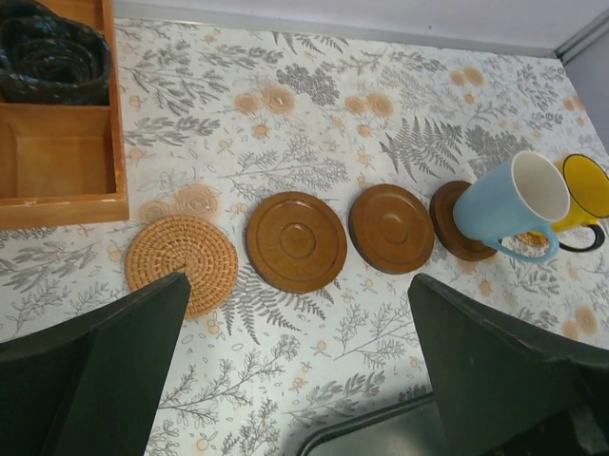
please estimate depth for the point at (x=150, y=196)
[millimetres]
roughly 357 mm
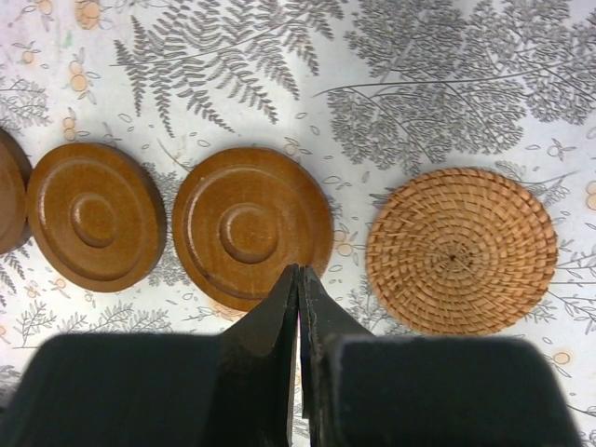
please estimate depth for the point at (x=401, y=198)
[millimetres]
roughly 215 mm
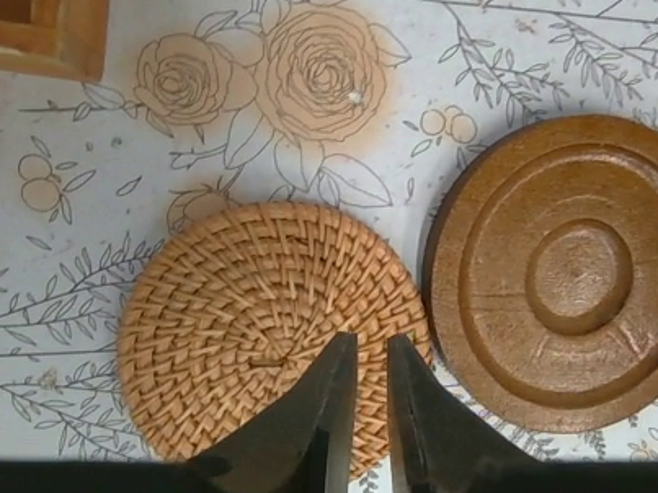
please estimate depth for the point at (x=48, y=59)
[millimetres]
roughly 142 mm
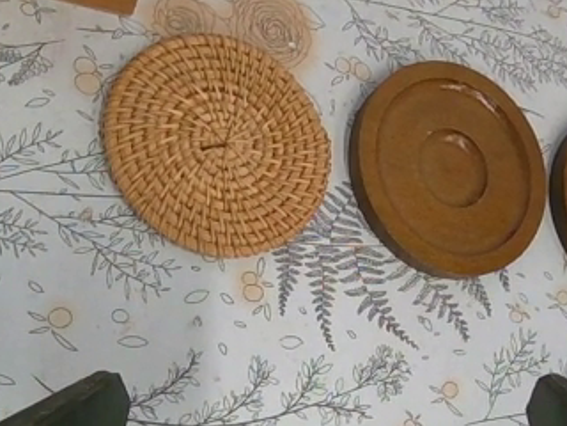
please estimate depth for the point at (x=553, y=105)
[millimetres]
roughly 385 mm
